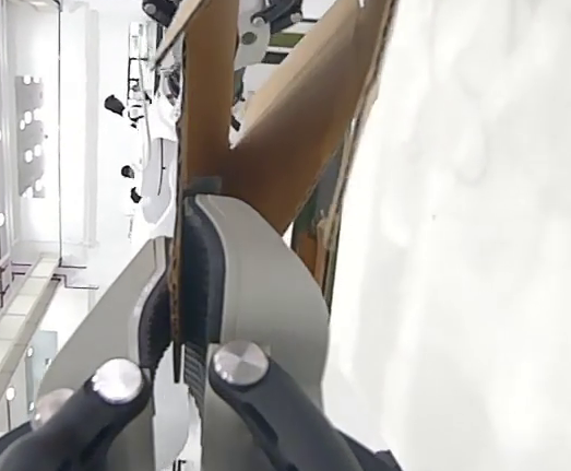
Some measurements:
further back: the spot at (395,438) or the spot at (281,432) = spot at (395,438)
nearer the camera, the spot at (28,149) or the spot at (477,186) = spot at (477,186)
depth to the spot at (97,400) (centimetres) = 8.0
the spot at (37,199) range from camera (centimetres) = 629.3
depth reading for the spot at (103,82) (centimetres) = 598.4
